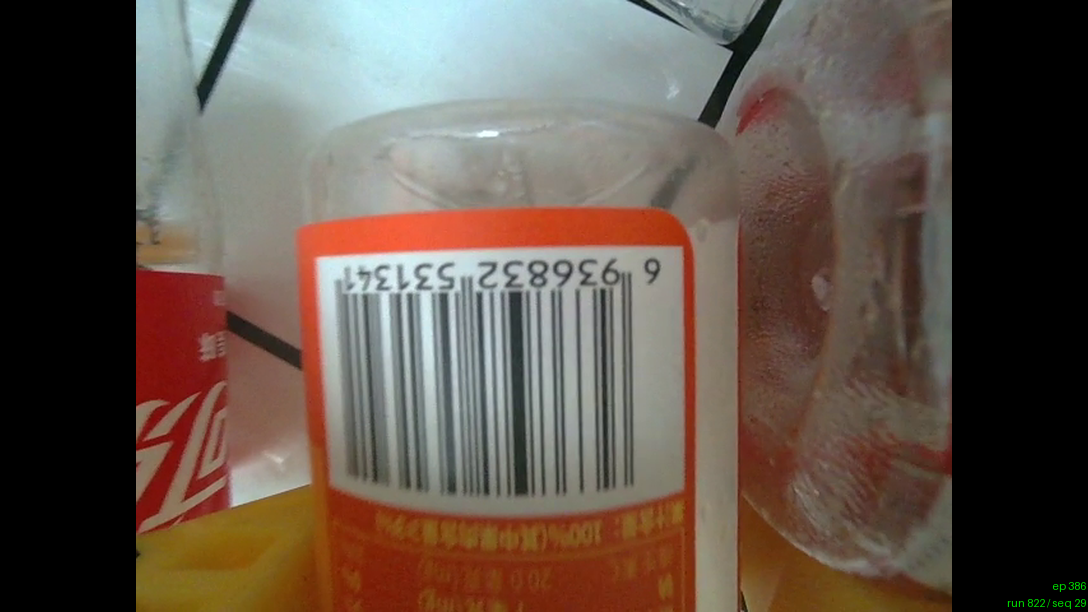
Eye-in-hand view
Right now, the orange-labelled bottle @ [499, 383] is 5.5cm from the gripper tips.
